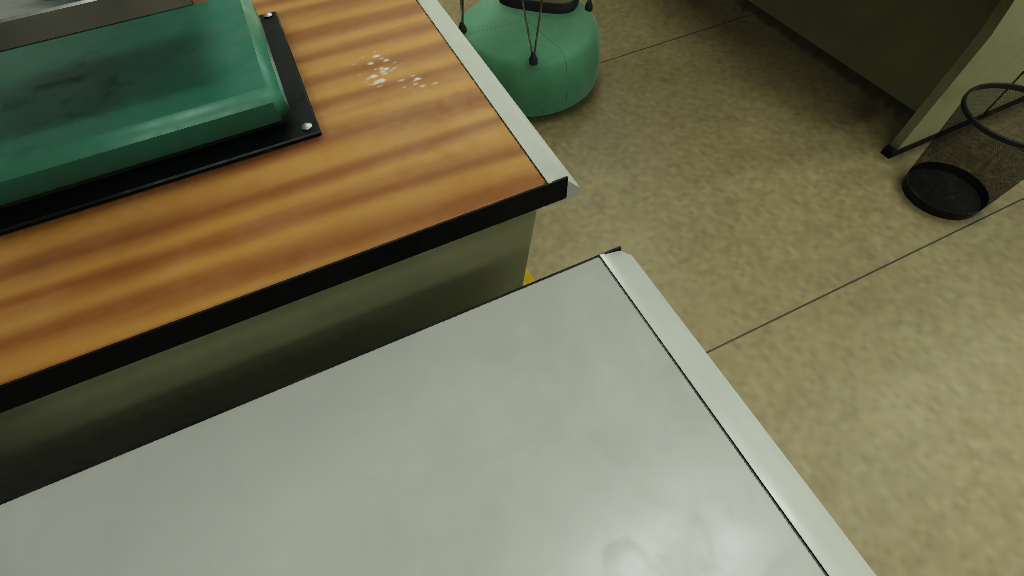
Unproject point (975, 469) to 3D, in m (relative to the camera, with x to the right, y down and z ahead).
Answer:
(1.001, 0.392, 1.022)

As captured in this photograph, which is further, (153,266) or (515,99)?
(515,99)

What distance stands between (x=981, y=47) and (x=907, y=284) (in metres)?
0.63

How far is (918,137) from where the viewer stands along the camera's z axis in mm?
1508

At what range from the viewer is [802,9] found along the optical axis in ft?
5.71

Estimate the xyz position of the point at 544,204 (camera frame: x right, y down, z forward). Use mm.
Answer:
(31, -79, 446)

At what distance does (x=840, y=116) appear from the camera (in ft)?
5.42

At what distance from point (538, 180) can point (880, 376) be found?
116.4cm

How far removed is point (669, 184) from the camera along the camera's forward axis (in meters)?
1.51

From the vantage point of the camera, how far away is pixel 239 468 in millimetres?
301

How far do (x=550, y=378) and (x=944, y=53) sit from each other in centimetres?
181.8

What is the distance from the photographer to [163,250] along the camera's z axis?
40.0 cm

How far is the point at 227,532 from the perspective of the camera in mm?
281

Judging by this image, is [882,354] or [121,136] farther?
[882,354]

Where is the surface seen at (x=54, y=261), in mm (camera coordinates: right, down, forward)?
(-385, -22, 398)

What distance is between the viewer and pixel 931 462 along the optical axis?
103.3 cm

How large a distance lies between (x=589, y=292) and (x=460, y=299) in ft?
0.63

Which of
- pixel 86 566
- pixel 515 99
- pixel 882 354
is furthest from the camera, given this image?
pixel 515 99

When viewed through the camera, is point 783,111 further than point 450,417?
Yes

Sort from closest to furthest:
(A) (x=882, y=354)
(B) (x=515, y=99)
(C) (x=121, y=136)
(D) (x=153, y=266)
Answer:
(D) (x=153, y=266)
(C) (x=121, y=136)
(A) (x=882, y=354)
(B) (x=515, y=99)

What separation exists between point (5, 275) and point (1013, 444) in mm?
1701

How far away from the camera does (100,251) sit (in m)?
0.40

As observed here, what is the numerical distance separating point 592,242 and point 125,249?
1146mm
